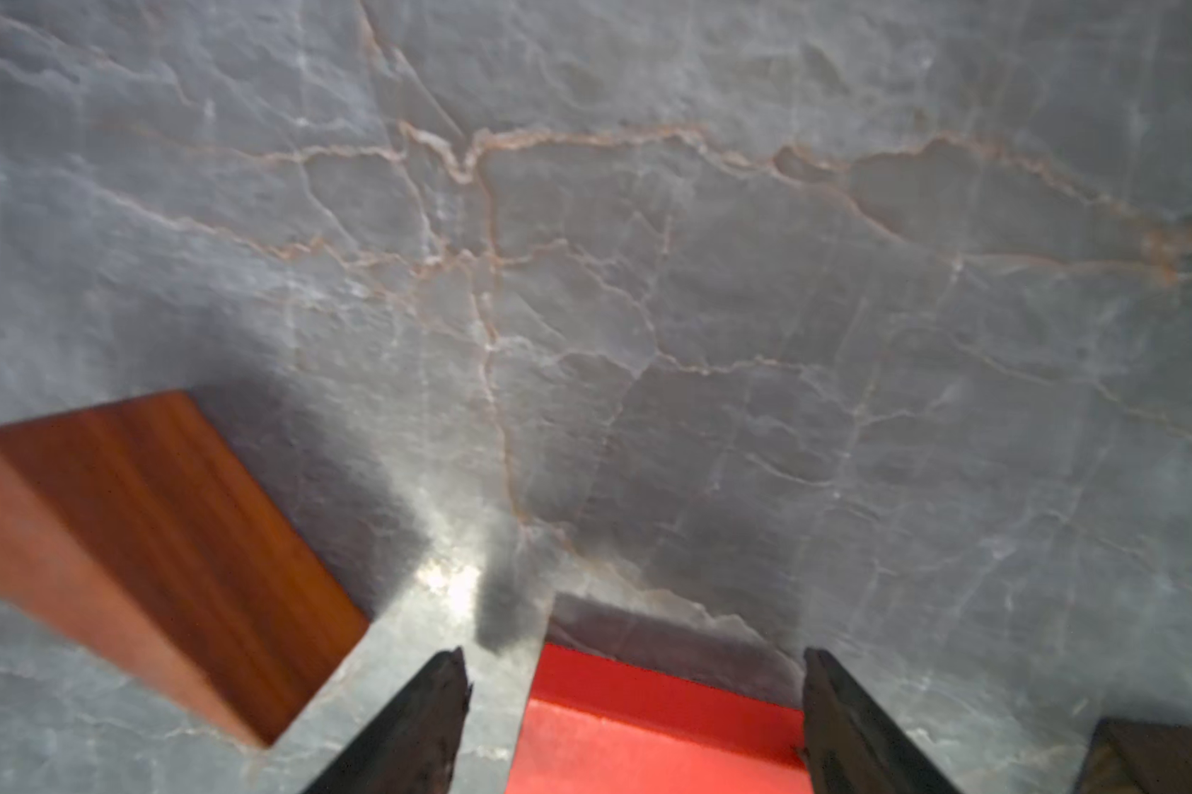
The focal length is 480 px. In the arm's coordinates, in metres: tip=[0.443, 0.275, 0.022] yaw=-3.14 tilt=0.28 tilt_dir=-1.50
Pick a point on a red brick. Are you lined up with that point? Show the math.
Red brick: pixel (656, 765)
Going straight down, the gripper lands at: (625, 687)
Gap right in the picture ≈ 0.006 m
Gap up in the picture ≈ -0.011 m
Picture right, in the arm's axes = (cos(yaw), sin(yaw)) = (cos(-3.14), sin(-3.14)) = (-1.000, -0.002)
Picture up, in the arm's axes = (-sin(yaw), cos(yaw)) = (0.002, -1.000)
Move = gap right · picture right + gap up · picture up = 0.006 · (-1.000, -0.002) + (-0.011) · (0.002, -1.000) = (-0.006, 0.011) m
New position = tip + move = (0.443, 0.275) + (-0.006, 0.011) = (0.437, 0.286) m
Length of the move = √((-0.006)² + 0.011²) = 0.013 m
Lined up (within 0.02 m)? 0.013 < 0.02, so yes
